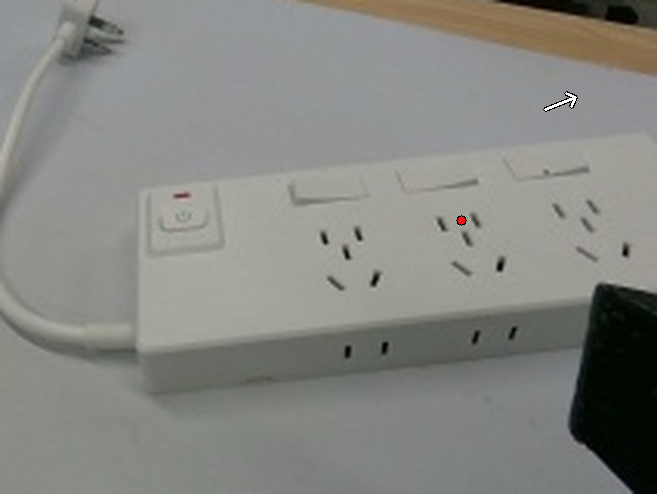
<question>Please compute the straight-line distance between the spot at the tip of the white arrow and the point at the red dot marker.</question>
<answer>roughly 14.9 centimetres</answer>
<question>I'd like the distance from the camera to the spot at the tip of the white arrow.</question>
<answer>roughly 37.2 centimetres</answer>
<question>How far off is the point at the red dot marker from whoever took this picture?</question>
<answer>roughly 26.3 centimetres</answer>
